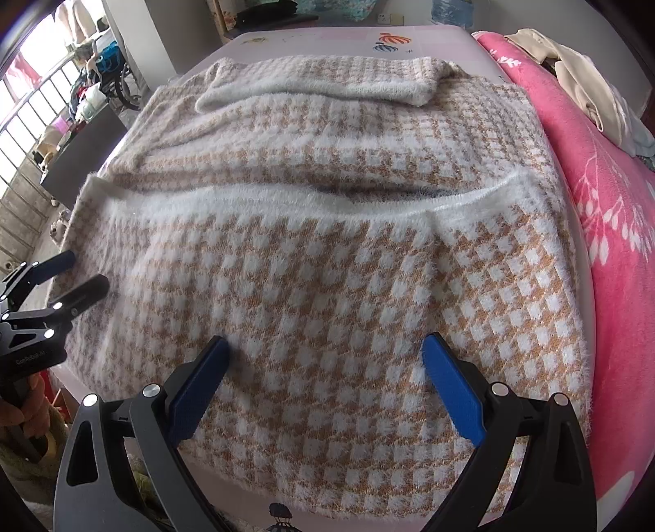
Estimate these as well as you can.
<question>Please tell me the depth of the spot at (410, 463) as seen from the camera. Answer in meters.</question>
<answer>It's roughly 0.088 m from the lens.</answer>
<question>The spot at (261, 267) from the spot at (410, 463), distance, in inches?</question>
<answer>Somewhere around 4.7 in.</answer>
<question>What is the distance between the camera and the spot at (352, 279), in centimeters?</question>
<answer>Looks like 11.9 cm.</answer>
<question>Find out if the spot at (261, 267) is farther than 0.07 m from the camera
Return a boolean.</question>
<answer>true</answer>
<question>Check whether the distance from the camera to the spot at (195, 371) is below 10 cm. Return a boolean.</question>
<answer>true</answer>
